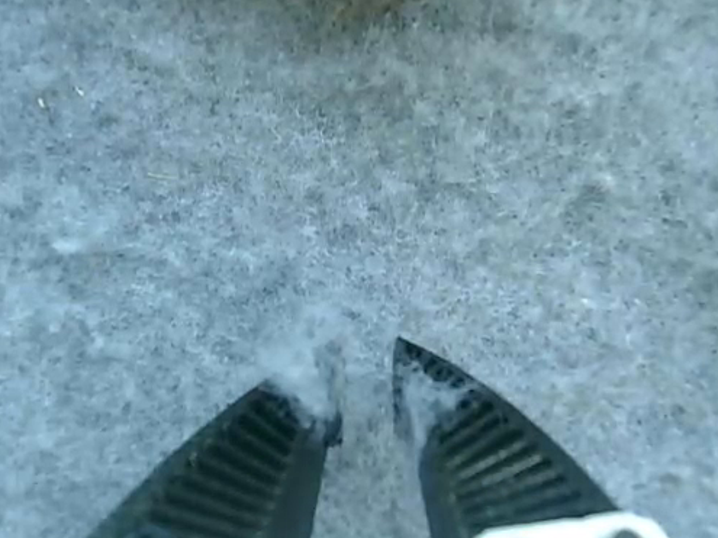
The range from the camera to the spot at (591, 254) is 126 millimetres.
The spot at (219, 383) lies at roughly 134 millimetres from the camera.
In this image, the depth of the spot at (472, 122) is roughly 130 millimetres.
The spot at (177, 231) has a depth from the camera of 136 millimetres.
